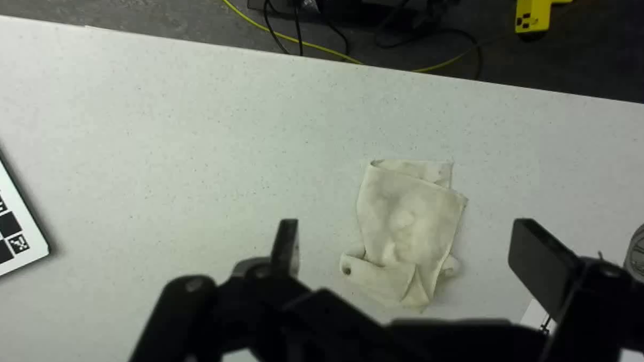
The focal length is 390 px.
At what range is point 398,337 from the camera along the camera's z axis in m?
0.081

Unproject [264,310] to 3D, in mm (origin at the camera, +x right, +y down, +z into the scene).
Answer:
(-15, 34, 104)

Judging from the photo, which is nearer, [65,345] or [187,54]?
[187,54]

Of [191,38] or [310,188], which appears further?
[191,38]

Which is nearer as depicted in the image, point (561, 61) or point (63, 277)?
point (63, 277)

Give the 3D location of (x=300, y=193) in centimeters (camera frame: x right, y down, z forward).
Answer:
(-3.1, 1.8, 56.4)

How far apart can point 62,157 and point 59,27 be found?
0.176 metres

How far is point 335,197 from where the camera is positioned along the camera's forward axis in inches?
22.19

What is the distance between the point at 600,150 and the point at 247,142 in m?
0.492

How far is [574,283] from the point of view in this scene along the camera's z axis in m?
0.119

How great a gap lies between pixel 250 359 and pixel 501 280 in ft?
1.314

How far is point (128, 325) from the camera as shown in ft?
1.983

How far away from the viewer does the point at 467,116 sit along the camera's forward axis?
1.768 feet

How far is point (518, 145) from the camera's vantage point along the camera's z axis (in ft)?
1.784

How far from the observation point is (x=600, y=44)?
52.39 inches

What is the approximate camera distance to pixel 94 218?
1.888ft

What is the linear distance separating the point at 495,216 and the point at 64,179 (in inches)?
24.25

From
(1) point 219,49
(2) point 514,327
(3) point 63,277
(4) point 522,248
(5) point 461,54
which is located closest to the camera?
(2) point 514,327

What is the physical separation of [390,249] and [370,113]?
0.197 meters

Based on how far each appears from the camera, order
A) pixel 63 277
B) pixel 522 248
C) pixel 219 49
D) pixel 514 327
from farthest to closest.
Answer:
pixel 63 277, pixel 219 49, pixel 522 248, pixel 514 327

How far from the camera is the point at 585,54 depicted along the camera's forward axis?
4.384 ft

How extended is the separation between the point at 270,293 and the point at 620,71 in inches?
65.56

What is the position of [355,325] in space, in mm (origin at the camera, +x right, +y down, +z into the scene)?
(7, 32, 86)
